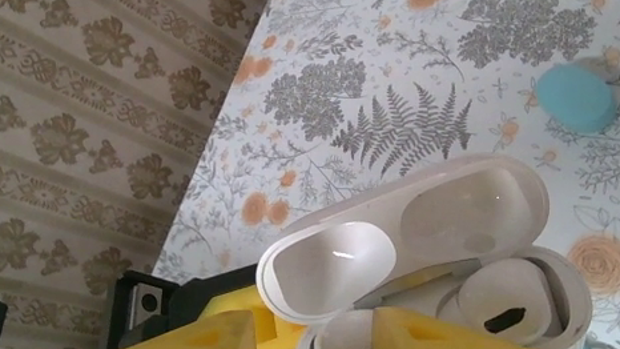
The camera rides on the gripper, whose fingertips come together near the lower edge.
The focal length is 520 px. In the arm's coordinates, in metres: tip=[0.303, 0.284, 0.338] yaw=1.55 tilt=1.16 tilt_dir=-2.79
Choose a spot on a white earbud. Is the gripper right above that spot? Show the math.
White earbud: at (506, 301)
Spot straight below the gripper: (339, 339)
Offset right in the image ≈ 0.029 m
Offset up in the image ≈ 0.004 m
Image right, in the arm's axes = (cos(yaw), sin(yaw)) = (cos(1.55), sin(1.55)) = (0.021, 1.000)
Image up, in the arm's axes = (-sin(yaw), cos(yaw)) = (-1.000, 0.021)
Move = offset right × image right + offset up × image up = 0.029 × (0.021, 1.000) + 0.004 × (-1.000, 0.021) = (-0.003, 0.029) m
Target = tip + move = (0.303, 0.284) + (-0.003, 0.029) = (0.300, 0.313) m
Length of the move = √((-0.003)² + 0.029²) = 0.029 m
Lined up (within 0.02 m)? 0.029 ≥ 0.02, so no
